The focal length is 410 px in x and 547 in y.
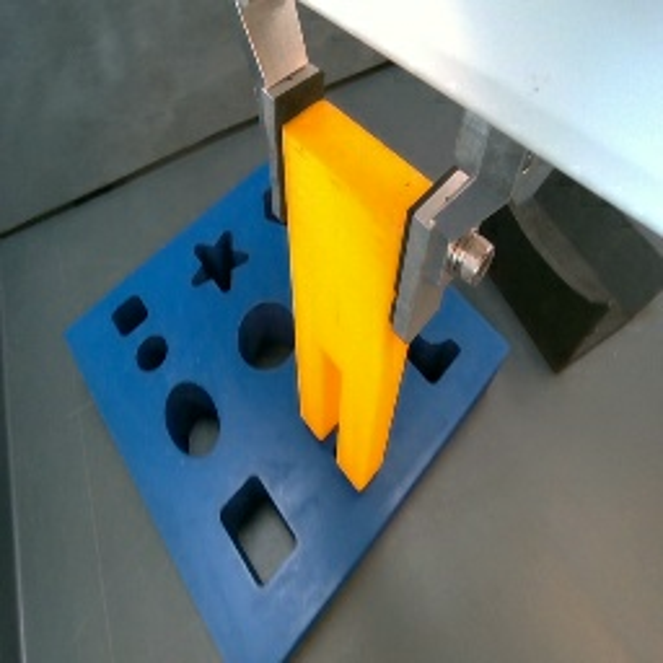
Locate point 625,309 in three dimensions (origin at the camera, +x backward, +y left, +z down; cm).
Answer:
(-33.5, -25.2, -1.6)

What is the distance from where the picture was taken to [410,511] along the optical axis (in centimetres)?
28.6

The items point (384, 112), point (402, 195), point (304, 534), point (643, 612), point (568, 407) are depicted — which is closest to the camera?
point (402, 195)

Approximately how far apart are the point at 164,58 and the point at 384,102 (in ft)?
0.779

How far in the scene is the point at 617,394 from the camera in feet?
1.033

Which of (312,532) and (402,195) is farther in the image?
(312,532)

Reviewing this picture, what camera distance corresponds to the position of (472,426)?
309 mm

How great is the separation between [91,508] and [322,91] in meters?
0.279

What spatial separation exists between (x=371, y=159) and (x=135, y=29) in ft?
1.259

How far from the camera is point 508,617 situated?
25.9 centimetres

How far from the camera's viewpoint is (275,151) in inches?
5.50

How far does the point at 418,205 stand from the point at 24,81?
1.442ft

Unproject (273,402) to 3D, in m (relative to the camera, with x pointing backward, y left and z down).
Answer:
(-0.269, 0.033, 0.034)

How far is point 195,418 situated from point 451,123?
352mm

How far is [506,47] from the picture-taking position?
0.225 feet

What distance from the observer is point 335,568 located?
22.9 cm

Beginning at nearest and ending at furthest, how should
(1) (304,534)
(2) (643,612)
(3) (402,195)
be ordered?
(3) (402,195)
(1) (304,534)
(2) (643,612)

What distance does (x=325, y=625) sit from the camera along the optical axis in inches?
10.26

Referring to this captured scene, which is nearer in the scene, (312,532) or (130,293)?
(312,532)

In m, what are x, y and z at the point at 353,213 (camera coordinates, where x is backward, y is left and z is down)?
(-0.124, -0.009, -0.028)

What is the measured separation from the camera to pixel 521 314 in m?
0.339

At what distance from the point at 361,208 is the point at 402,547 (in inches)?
8.40

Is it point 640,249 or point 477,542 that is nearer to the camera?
point 477,542
